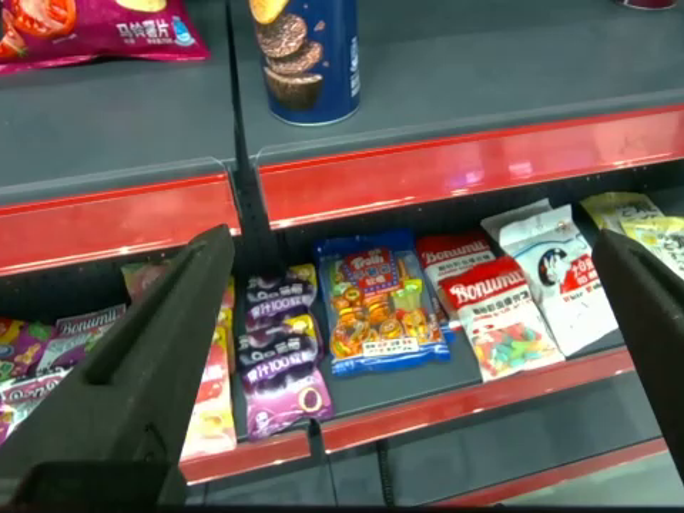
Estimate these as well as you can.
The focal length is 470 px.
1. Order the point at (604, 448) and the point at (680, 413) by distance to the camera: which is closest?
the point at (680, 413)
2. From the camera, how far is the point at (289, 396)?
23.6 inches
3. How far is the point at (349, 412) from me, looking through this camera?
23.3 inches
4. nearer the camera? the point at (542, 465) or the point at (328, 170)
the point at (328, 170)
